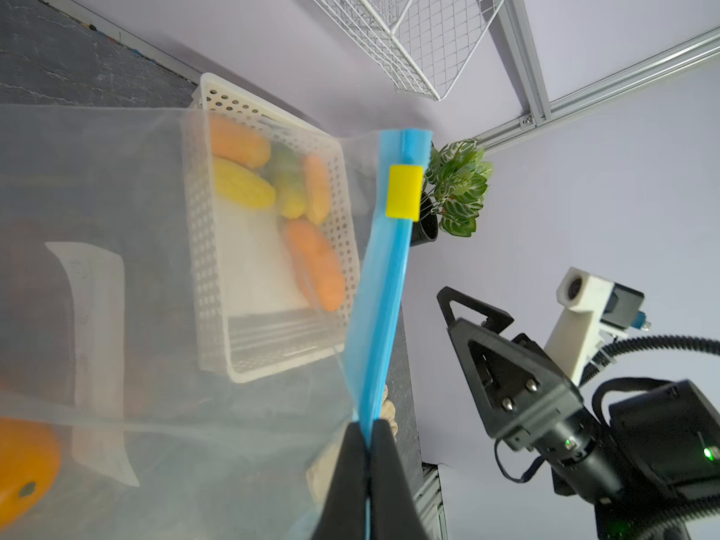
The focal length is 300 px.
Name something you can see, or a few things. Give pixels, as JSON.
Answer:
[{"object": "yellow slider", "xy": [403, 191]}]

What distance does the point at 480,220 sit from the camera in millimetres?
734

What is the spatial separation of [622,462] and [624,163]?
23.00 inches

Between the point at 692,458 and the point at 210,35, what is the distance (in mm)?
620

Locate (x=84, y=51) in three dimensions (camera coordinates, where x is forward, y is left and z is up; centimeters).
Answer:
(33.2, 30.5, 22.6)

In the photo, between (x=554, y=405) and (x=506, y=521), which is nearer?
(x=554, y=405)

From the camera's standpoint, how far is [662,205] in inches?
21.98

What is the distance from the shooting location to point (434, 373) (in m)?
0.772

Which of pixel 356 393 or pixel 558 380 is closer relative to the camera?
pixel 356 393

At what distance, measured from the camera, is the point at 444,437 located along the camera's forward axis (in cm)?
76.9

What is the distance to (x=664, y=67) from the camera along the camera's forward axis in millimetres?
546

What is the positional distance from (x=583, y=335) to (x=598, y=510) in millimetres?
140

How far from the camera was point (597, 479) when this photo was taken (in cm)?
22.9

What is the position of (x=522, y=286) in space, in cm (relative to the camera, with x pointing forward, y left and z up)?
(68.0, -36.4, -3.4)

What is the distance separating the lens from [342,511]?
6.5 cm

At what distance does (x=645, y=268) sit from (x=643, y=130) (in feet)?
0.813

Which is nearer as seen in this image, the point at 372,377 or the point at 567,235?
the point at 372,377

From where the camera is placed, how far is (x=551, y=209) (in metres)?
0.654
